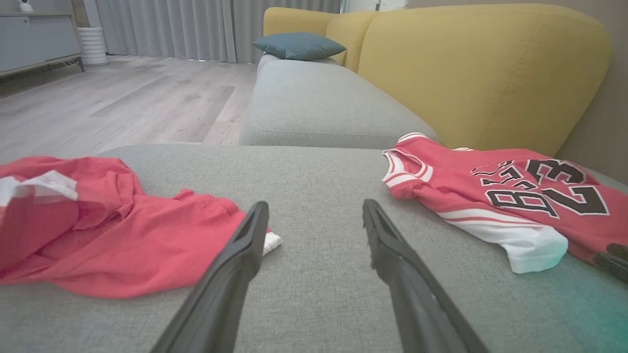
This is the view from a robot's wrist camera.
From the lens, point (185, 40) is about 308.4 cm away.
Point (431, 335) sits 5.5 cm from the camera.
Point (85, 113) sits 137.1 cm from the camera.
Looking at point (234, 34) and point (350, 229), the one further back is point (234, 34).
